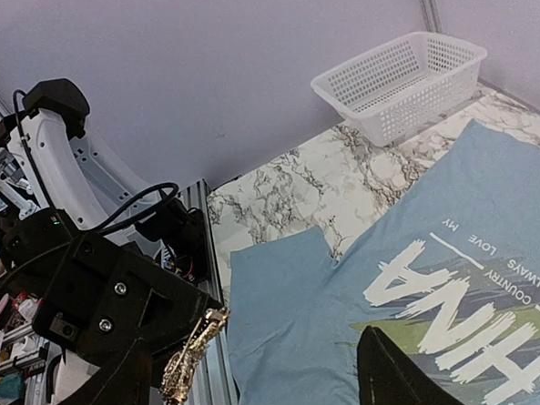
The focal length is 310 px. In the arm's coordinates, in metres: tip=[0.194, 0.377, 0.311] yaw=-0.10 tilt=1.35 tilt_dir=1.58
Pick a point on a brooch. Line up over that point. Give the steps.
Brooch: pixel (190, 353)
Where the gripper would land: below the image
Gap right in the image ≈ -0.020 m
Gap up in the image ≈ 0.002 m
Image right, in the arm's axes = (cos(yaw), sin(yaw)) = (cos(-0.10), sin(-0.10)) = (0.995, -0.100)
Image up, in the arm's axes = (-sin(yaw), cos(yaw)) = (0.100, 0.995)
Move = gap right × image right + gap up × image up = -0.020 × (0.995, -0.100) + 0.002 × (0.100, 0.995) = (-0.020, 0.004) m
Goal = tip + move = (0.194, 0.377) + (-0.020, 0.004) = (0.174, 0.381) m
Length of the move = √((-0.020)² + 0.004²) = 0.02040 m
Lined up already (within 0.02 m)? 0.02040 ≥ 0.02, so no
